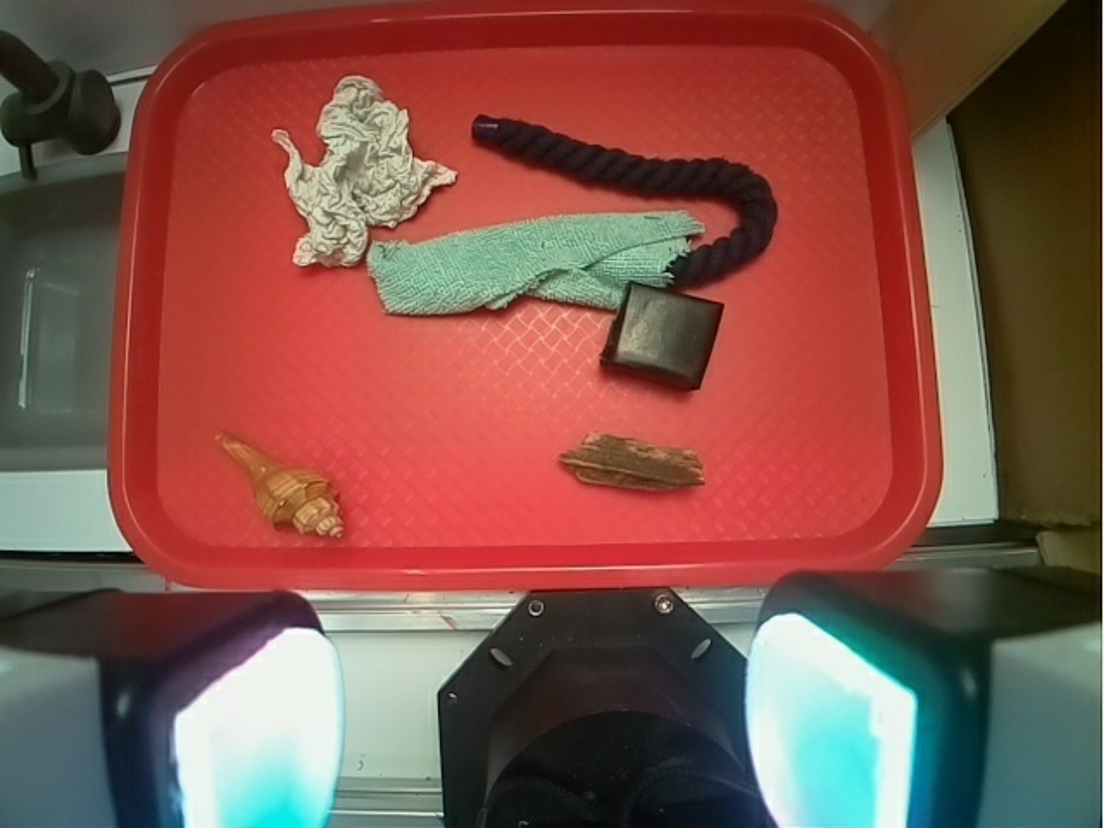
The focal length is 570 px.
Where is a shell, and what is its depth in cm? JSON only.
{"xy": [285, 490], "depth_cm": 24.9}
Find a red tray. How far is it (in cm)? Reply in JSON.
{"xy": [468, 399], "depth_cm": 27.5}
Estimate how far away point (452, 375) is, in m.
0.276
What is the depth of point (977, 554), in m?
0.270
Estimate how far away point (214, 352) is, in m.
0.281
